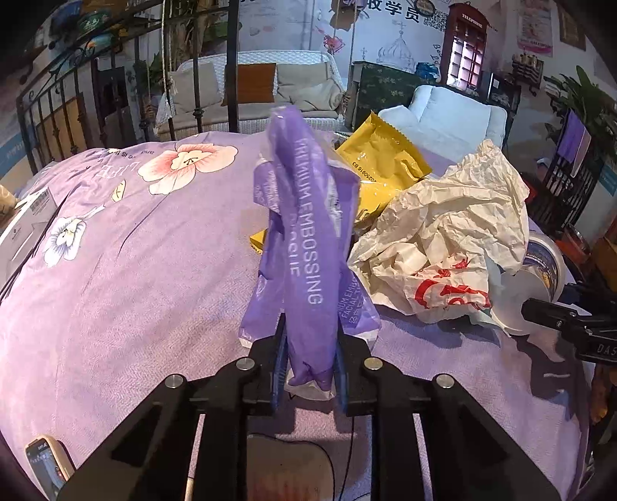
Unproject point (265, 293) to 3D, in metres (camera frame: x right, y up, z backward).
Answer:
(-0.025, -0.019, -0.133)

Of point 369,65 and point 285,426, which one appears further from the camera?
point 369,65

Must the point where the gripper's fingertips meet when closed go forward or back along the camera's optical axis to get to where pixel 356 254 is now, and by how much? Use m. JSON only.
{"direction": "forward", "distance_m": 0.037}

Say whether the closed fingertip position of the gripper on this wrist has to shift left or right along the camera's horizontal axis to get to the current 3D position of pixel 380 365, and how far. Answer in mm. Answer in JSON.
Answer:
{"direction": "right", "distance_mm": 25}

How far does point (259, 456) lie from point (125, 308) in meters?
0.143

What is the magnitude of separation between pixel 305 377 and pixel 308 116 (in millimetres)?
1307

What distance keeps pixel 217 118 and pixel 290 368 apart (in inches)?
55.12

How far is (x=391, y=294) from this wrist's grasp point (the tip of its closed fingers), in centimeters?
6.0

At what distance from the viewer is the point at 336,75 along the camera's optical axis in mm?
1186

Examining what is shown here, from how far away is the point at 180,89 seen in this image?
3.685ft

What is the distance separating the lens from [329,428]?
106mm

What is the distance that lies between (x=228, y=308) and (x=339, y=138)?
0.979ft

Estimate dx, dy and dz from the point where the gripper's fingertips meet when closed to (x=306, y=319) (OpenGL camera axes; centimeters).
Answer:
(-0.1, 1.2, 4.3)

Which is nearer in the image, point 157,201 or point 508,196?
point 508,196

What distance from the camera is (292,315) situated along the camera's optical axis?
89 millimetres

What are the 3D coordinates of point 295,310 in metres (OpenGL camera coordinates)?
(-0.006, -0.019, -0.089)

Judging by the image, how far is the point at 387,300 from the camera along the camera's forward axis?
0.154 meters

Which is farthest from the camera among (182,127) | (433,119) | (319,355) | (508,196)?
(433,119)

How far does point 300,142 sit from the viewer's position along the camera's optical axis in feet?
0.312

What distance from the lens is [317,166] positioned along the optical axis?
9.3 cm

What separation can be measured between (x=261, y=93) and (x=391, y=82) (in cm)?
116.6

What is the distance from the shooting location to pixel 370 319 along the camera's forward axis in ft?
0.429

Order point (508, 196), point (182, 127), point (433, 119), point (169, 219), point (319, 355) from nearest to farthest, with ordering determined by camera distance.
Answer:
point (319, 355)
point (508, 196)
point (169, 219)
point (182, 127)
point (433, 119)

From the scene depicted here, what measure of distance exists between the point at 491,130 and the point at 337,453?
6.698 ft

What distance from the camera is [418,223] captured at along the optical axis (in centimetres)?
14.8

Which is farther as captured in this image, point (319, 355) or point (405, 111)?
point (405, 111)

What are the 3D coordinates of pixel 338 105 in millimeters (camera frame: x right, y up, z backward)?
(156, 851, -1102)
